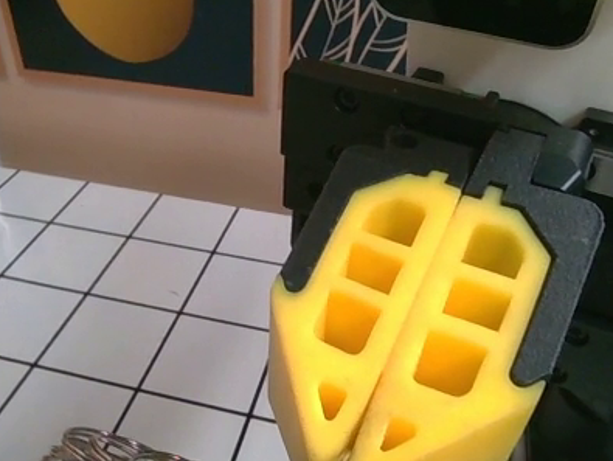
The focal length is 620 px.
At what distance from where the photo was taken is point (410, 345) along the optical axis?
107 millimetres

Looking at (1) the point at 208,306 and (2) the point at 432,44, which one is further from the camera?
(1) the point at 208,306

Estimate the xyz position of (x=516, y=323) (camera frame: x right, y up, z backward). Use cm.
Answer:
(3.6, -1.6, -10.8)

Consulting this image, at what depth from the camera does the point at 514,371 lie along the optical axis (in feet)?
0.335

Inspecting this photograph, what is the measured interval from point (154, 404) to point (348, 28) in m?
0.435

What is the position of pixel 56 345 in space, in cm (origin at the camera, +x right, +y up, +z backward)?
(-23.0, -10.5, -54.5)

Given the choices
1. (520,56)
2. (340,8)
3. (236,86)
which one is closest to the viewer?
(520,56)

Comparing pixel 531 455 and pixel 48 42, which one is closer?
pixel 531 455

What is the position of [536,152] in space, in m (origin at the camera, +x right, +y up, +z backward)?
(0.046, 0.015, -0.128)

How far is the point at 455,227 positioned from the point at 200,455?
15.68 inches

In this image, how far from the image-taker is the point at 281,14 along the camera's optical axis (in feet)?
2.239

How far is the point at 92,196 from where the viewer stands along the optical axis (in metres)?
0.746

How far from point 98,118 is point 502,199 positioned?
29.86 inches

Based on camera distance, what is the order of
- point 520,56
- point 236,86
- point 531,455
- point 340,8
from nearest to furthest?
point 520,56
point 531,455
point 340,8
point 236,86

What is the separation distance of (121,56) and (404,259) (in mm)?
713

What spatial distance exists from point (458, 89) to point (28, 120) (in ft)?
2.637

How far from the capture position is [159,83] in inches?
29.78

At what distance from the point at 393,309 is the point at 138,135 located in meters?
0.740

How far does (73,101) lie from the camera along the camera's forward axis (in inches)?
31.37

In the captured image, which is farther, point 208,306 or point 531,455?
point 208,306

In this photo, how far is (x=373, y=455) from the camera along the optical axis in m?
0.096

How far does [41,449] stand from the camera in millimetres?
454

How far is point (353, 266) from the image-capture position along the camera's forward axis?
0.120m
